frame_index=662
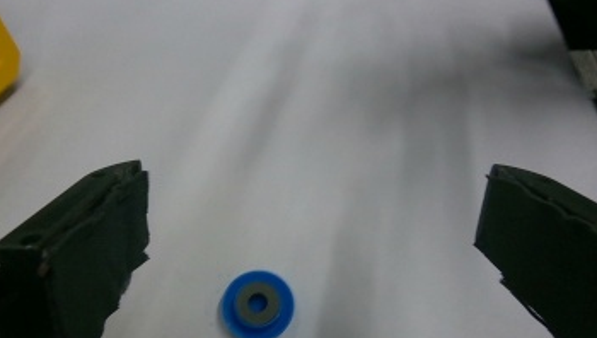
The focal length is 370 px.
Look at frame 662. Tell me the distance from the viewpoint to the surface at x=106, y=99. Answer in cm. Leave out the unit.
23.0
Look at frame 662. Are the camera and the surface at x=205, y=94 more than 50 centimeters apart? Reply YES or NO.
NO
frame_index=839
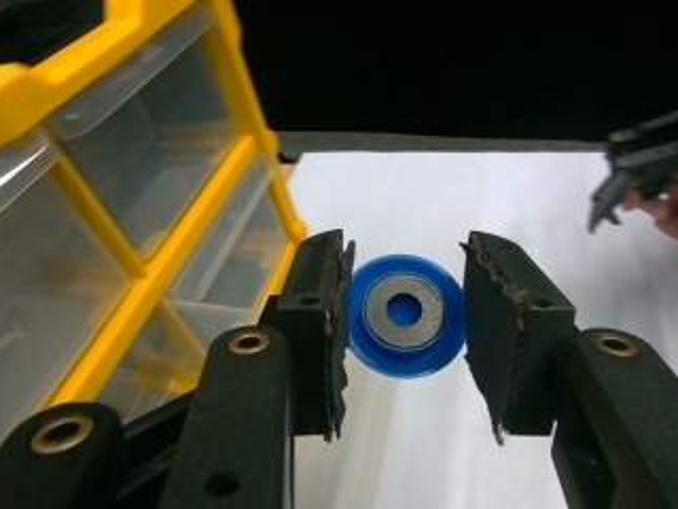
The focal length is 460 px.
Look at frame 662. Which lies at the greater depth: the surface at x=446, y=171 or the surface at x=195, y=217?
surface at x=446, y=171
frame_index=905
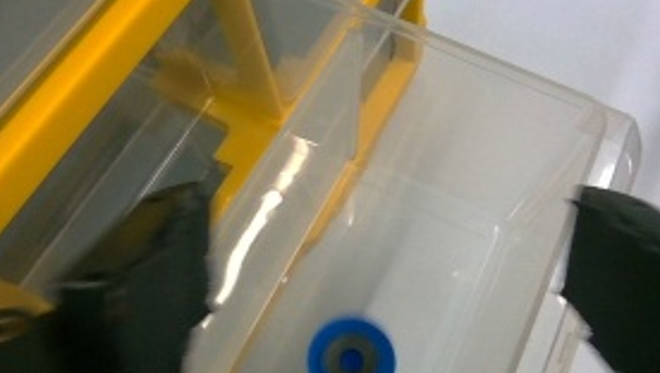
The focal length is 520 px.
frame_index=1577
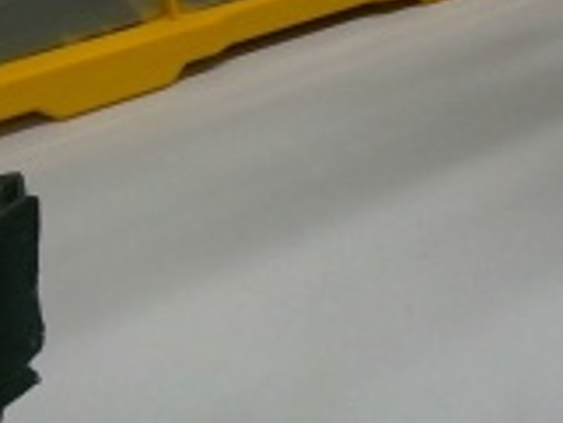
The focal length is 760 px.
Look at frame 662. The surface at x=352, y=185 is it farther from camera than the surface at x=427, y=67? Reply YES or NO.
NO
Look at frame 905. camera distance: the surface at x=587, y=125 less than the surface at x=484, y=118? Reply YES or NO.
YES
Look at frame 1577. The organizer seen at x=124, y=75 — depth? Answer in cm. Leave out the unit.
31.9
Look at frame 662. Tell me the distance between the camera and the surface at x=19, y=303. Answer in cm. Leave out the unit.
5.7
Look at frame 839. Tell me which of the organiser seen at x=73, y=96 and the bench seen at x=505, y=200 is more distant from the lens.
bench
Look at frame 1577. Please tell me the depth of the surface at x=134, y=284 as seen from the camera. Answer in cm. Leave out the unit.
23.5
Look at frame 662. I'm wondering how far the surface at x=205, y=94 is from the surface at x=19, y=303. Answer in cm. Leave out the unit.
19.4
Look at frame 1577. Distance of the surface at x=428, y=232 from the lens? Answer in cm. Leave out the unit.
24.2
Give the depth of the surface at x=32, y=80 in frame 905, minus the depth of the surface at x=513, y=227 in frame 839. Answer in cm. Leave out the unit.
-37.7
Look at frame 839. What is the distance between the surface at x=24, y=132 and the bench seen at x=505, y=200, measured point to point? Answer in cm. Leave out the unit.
46.7
